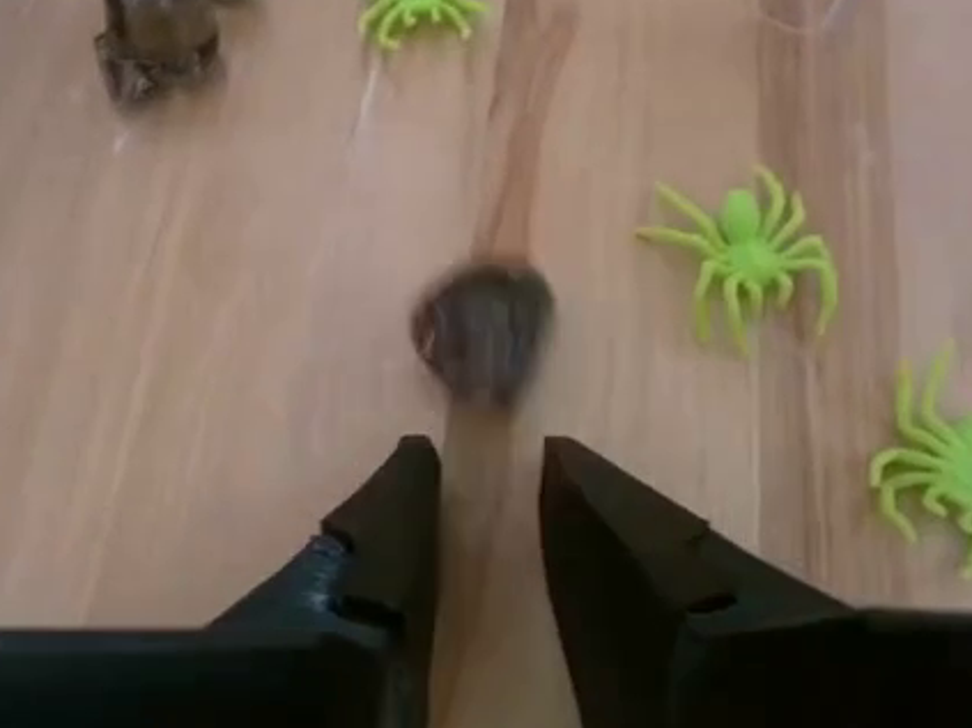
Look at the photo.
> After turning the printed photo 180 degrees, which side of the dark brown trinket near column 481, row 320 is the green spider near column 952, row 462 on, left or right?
left
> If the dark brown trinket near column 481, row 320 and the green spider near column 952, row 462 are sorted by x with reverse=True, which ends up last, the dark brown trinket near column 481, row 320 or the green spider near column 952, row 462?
the dark brown trinket
